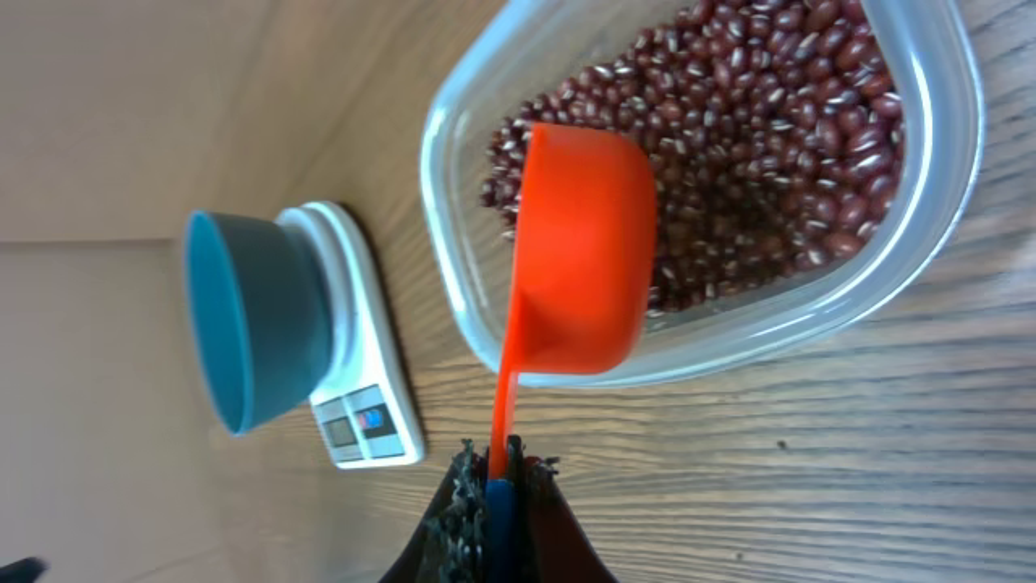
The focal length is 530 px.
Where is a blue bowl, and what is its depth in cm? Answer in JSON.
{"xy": [261, 321], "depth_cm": 32.8}
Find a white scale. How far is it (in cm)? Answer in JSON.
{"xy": [361, 405], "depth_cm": 40.6}
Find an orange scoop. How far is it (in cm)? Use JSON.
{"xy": [585, 235], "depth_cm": 11.1}
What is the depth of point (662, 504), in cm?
23.1
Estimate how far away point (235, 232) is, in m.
0.343
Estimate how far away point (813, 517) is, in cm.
18.3
